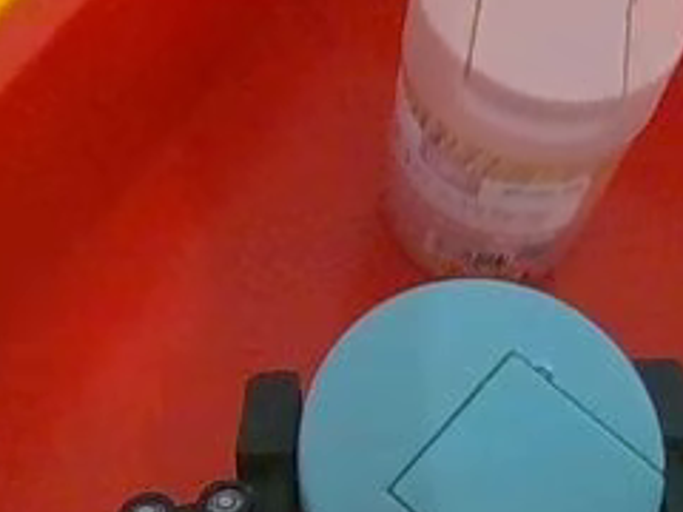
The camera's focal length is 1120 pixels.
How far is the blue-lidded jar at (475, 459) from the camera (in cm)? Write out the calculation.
Actual size ≈ 4.7 cm
Edges: (297, 459), (664, 459)
Size in pixels = 664 - 297 = 367 px
Distance = focal length × actual size / size in pixels = 1120 × 4.7 / 367 = 14.3 cm
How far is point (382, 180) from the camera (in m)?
0.265
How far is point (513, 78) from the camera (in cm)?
18.6
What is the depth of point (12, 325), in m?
0.233
